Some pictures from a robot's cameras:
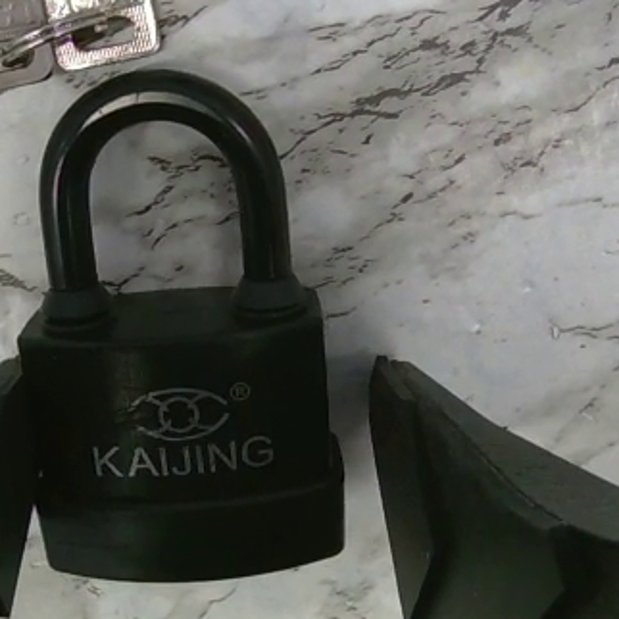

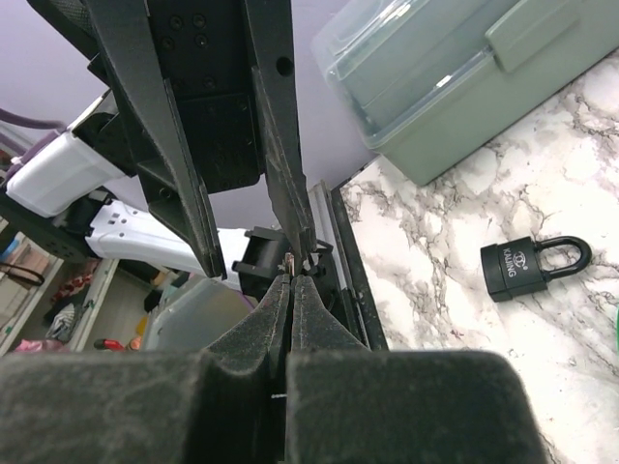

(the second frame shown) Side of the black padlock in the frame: right.
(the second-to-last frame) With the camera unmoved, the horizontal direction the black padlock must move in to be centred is right.
